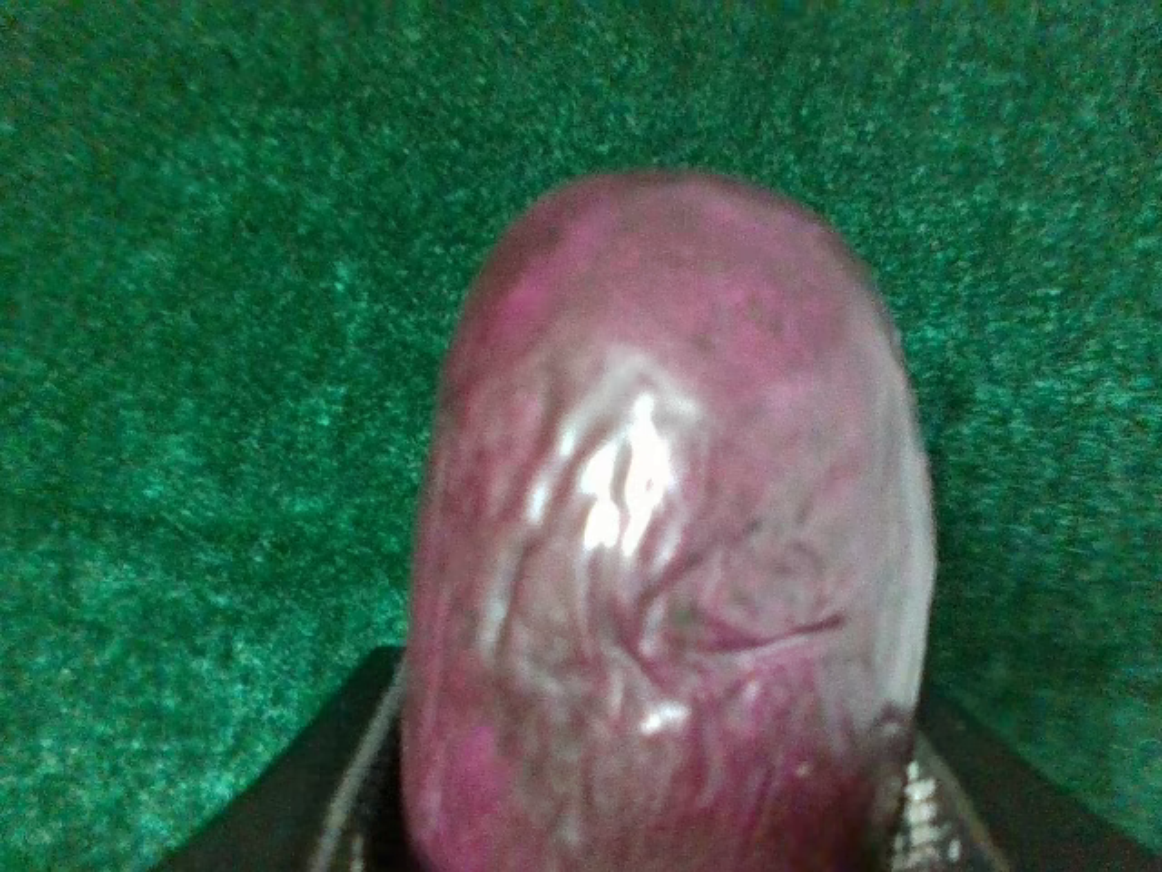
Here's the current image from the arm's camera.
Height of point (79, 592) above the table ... 0 millimetres
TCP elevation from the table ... 128 millimetres
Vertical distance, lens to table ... 242 millimetres
